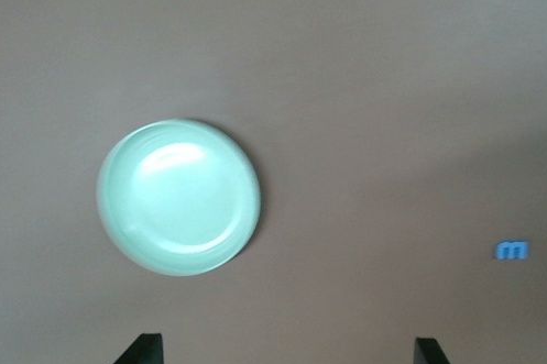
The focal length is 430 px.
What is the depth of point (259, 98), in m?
0.534
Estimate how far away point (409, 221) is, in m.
0.566
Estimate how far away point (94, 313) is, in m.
0.601
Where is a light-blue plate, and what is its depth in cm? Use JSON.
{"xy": [178, 195], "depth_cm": 55.6}
